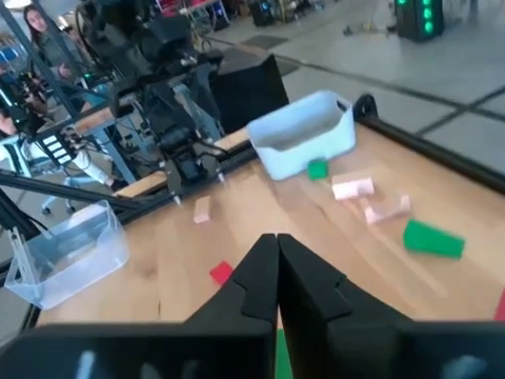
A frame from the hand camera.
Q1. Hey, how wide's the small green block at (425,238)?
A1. 0.034 meters

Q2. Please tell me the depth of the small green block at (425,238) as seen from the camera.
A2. 0.414 meters

